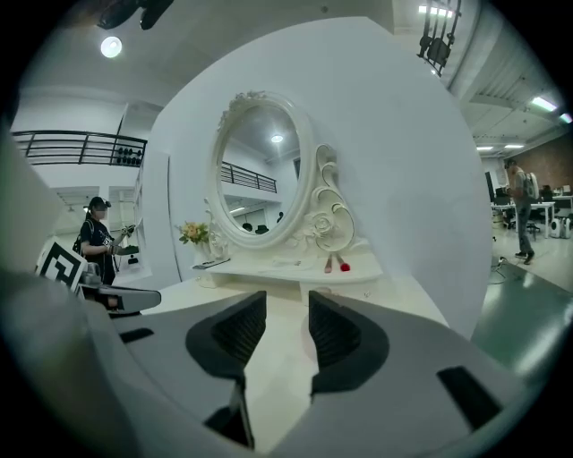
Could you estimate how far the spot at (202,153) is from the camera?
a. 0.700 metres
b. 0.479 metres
a.
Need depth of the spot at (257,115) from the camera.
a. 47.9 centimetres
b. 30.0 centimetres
a.
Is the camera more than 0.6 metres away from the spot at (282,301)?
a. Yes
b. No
b.
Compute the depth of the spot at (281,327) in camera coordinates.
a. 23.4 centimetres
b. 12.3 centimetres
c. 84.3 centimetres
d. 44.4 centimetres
a.
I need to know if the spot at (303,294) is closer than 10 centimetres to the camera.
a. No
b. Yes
a.
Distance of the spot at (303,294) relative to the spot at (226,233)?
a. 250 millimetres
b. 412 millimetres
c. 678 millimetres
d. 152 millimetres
b.
